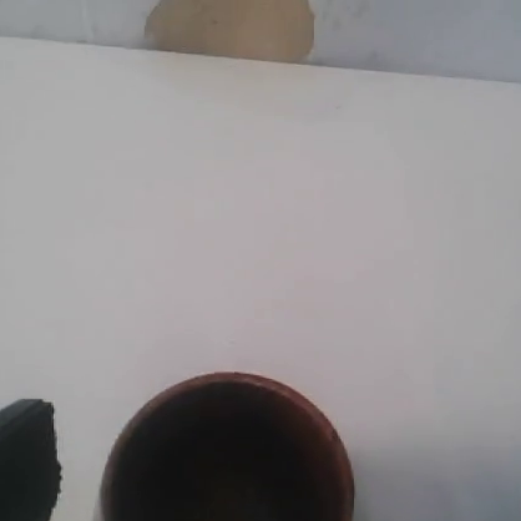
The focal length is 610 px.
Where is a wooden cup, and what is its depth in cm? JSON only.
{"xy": [224, 500], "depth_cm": 22.7}
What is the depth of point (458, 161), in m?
0.412
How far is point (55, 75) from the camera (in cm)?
39.3
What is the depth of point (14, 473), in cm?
10.2
